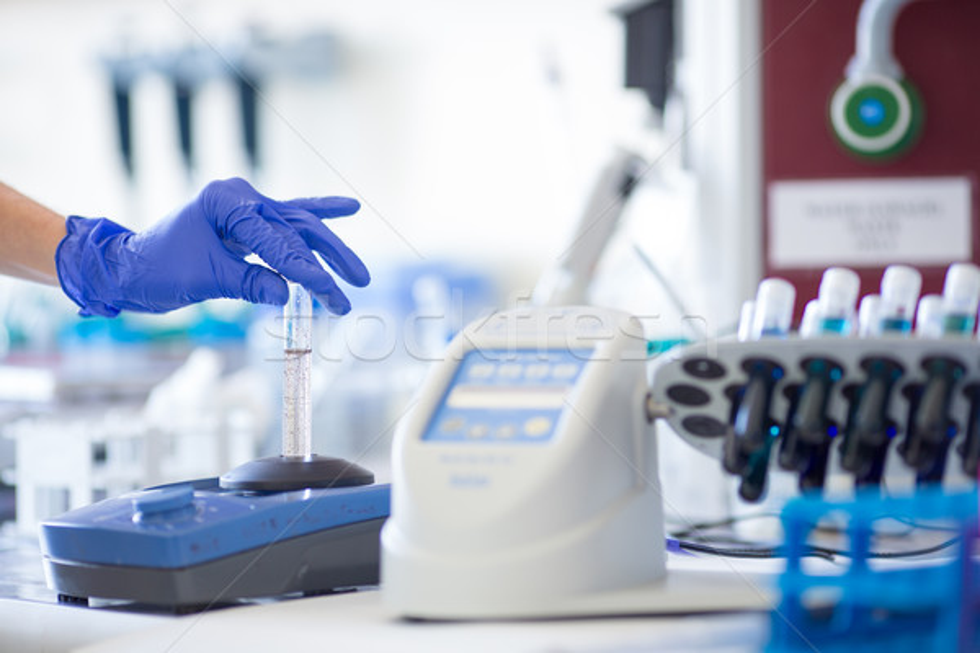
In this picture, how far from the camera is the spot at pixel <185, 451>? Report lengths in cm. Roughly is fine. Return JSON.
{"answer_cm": 140}

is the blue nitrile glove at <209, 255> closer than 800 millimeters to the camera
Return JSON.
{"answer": false}

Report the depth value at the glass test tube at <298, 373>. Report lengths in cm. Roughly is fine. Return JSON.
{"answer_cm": 99}

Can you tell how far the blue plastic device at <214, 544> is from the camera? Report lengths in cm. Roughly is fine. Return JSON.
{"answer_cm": 85}

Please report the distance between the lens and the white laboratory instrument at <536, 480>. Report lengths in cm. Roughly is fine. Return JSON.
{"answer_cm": 79}

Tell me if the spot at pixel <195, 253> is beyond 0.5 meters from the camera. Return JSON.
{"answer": true}

